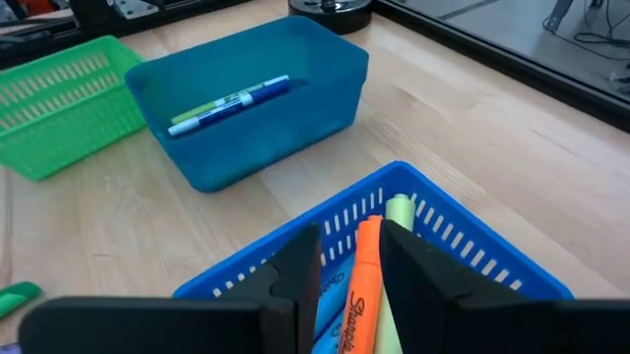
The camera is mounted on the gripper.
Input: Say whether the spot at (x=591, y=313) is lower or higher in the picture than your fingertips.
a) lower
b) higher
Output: a) lower
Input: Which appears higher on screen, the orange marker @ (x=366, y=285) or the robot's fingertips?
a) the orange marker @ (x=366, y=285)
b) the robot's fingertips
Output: b) the robot's fingertips
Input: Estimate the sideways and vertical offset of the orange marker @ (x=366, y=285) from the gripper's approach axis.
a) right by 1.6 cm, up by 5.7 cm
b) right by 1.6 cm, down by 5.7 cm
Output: b) right by 1.6 cm, down by 5.7 cm
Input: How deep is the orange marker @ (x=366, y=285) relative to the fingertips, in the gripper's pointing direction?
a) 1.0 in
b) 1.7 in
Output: b) 1.7 in
